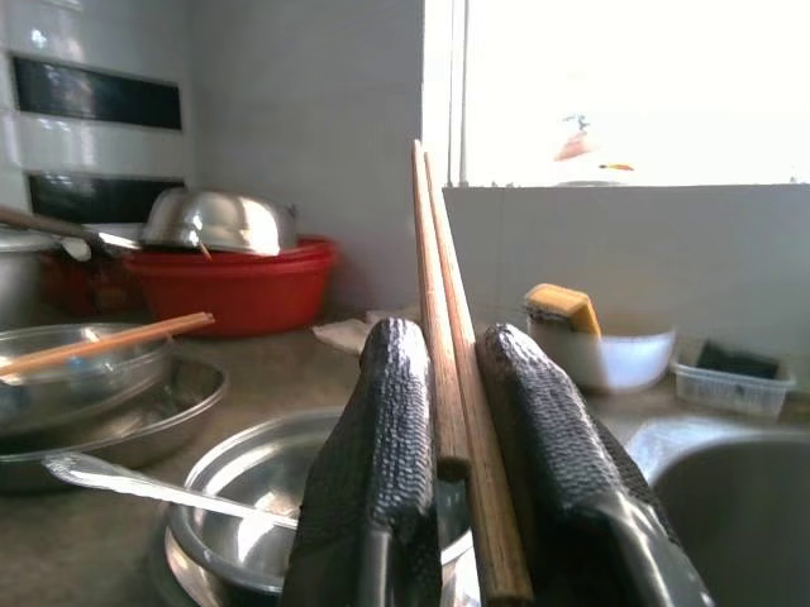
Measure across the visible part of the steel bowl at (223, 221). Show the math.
True size ~ 18.5 cm
Opposite edges: (150, 215), (294, 227)
Apparent size = sqrt((294 - 150)**2 + (227 - 215)**2) = 144 px
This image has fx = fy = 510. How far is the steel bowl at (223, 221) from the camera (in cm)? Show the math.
Depth = focal length * true size / apparent size = 510 * 18.5 / 144 = 65.5 cm
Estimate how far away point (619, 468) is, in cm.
6.1
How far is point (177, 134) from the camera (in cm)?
102.1
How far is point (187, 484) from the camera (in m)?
0.232
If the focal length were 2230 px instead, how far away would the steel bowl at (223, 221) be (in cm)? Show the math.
Depth = focal length * true size / apparent size = 2230 * 18.5 / 144 = 286.5 cm
